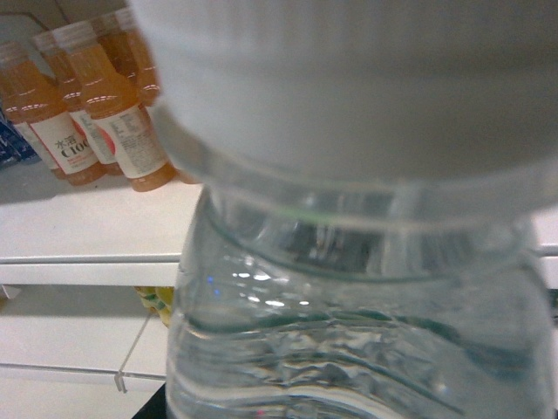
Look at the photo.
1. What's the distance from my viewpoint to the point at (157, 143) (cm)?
43.6 cm.
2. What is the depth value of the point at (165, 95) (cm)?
35.1 cm.
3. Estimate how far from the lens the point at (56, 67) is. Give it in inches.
17.3 in.
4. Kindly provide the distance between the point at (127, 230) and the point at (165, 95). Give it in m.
0.162 m.
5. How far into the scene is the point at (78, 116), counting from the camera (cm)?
46.3 cm.
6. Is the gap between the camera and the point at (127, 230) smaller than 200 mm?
Nope.
